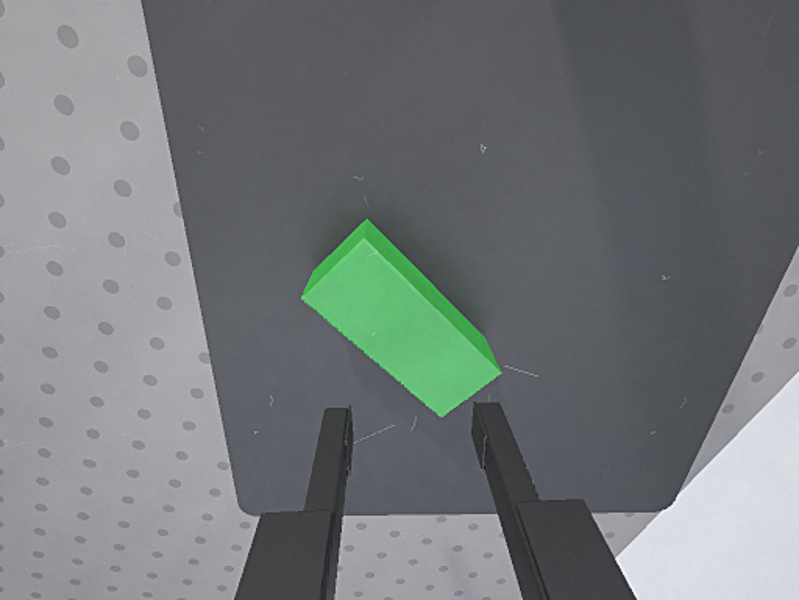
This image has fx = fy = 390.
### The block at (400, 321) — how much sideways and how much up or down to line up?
left by 0.3 cm, then up by 1.5 cm

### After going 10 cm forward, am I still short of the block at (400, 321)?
no

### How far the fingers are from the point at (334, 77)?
17.2 cm

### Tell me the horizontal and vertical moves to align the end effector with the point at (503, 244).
right by 6.3 cm, then up by 4.4 cm

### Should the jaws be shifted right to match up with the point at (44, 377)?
no

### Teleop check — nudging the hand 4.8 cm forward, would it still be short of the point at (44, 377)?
yes

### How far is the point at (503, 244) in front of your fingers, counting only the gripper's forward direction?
10.4 cm

